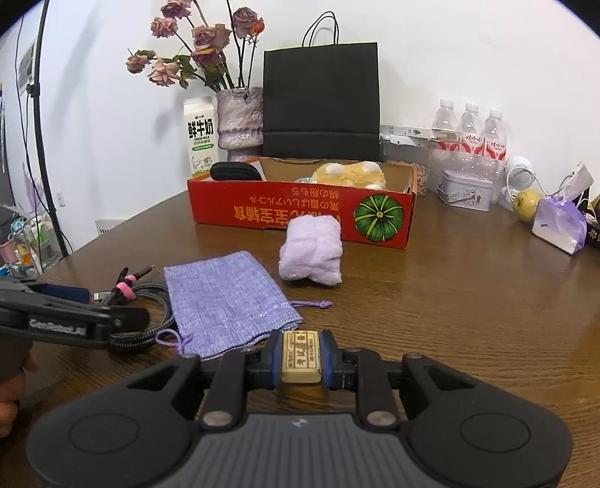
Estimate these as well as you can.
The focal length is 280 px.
What depth does the camera see the spot at pixel (429, 307) at?
A. 0.103m
B. 0.225m
B
Report the depth value at the spot at pixel (481, 135).
A. 0.222m
B. 0.477m
B
camera to the spot at pixel (405, 98) distance pls
A. 0.521m
B. 0.357m
C. 0.167m
D. 0.244m
A
Checking: how far is the spot at pixel (357, 121) from my camera right now?
A. 0.221m
B. 0.487m
B
How far away from the viewer does the spot at pixel (518, 363) sit?
A. 0.075m
B. 0.157m
B
Depth estimate for the spot at pixel (426, 62), please.
A. 0.456m
B. 1.188m
C. 0.736m
A
